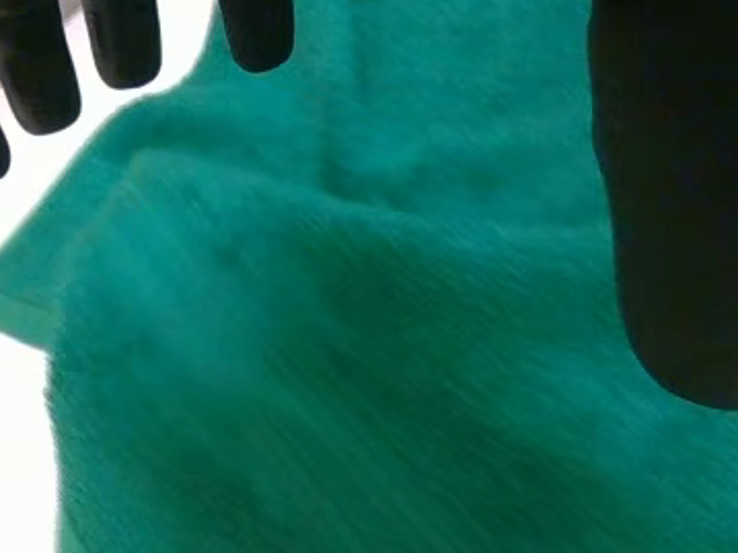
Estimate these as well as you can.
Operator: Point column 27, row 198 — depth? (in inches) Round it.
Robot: 18 inches or so.
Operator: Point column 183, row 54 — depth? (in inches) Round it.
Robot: 20 inches or so.
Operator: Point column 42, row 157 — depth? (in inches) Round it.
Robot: 20 inches or so.
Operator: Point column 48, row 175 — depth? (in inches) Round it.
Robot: 19 inches or so.
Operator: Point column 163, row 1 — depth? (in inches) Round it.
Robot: 23 inches or so.
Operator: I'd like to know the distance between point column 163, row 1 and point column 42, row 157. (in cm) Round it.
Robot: Estimated: 16 centimetres.
